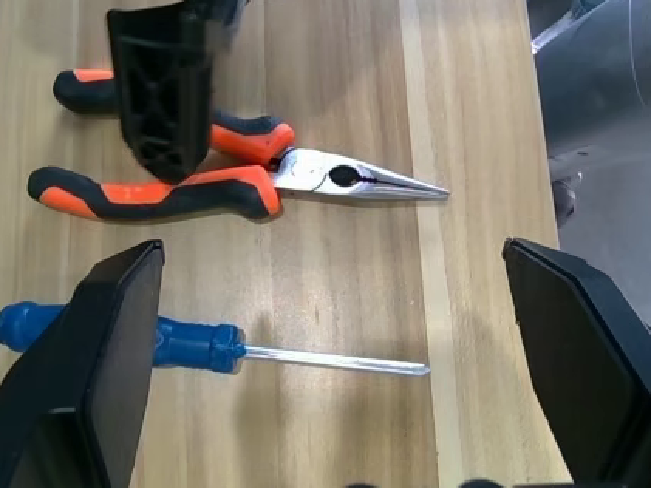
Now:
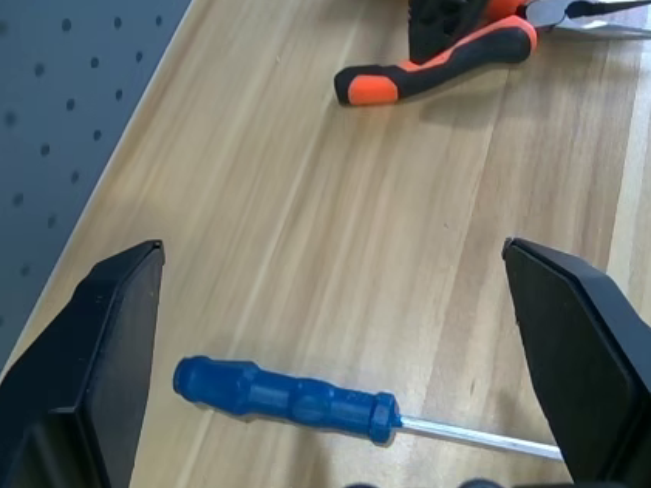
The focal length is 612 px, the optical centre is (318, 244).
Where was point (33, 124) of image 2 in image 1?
out of view
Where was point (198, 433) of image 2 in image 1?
hidden
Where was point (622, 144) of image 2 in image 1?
[396, 22]
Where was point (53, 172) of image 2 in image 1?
out of view
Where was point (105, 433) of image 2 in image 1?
on the gripper
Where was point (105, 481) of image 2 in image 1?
on the gripper
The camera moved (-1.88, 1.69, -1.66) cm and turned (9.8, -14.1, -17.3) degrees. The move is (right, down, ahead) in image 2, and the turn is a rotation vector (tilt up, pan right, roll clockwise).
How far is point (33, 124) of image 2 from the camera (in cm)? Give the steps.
Match in image 1: out of view, so can't triangulate
Estimated depth: about 25.3 cm
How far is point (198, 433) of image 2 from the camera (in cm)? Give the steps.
Match in image 1: hidden, so can't triangulate
Estimated depth: about 25.5 cm
